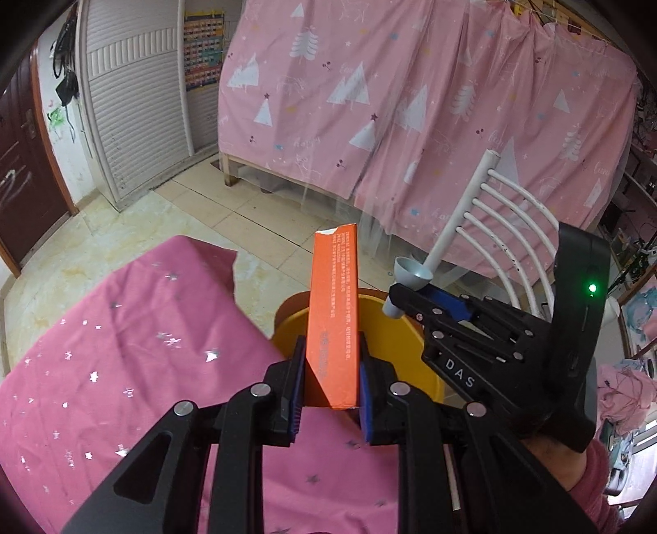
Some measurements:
distance from the long flat orange cardboard box at [333, 312] to the pink tree-patterned curtain at [410, 103] is roughly 107.6 cm
In this photo, of the long flat orange cardboard box at [333, 312] and the pink tree-patterned curtain at [410, 103], the one closer to the camera is the long flat orange cardboard box.
Measured from the camera, the closer of pixel [379, 117] and pixel [289, 141] is pixel [379, 117].
